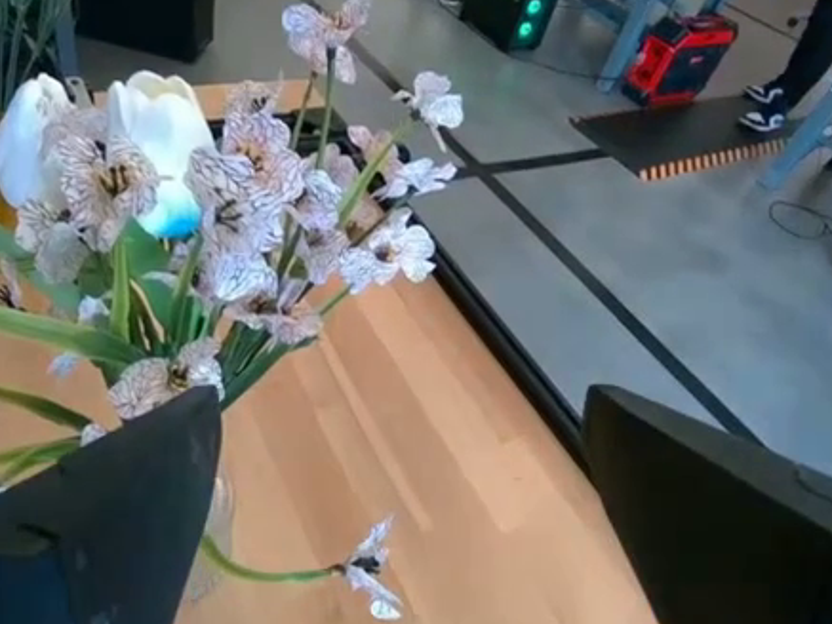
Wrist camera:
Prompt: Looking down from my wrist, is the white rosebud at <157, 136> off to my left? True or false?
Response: true

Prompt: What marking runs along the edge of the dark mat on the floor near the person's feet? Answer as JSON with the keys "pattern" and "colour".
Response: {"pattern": "stripes", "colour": "orange and black"}

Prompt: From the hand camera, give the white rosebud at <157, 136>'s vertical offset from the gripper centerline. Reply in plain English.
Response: Moving 41 mm up aligns it.

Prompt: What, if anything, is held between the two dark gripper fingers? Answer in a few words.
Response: Nothing, it's empty

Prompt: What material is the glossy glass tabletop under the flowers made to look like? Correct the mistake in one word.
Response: Wood

